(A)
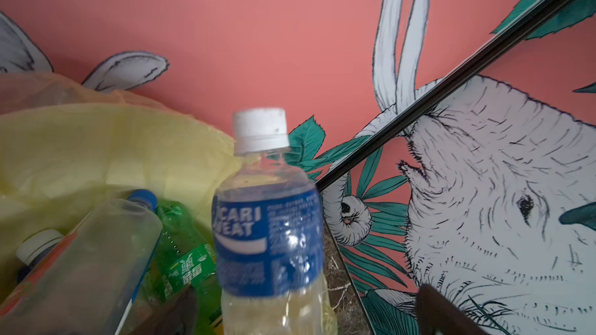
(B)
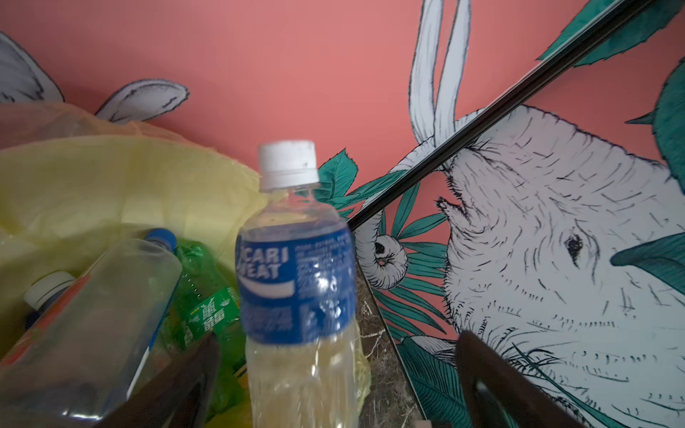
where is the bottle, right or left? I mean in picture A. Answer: Left
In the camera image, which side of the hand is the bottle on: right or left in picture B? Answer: Left
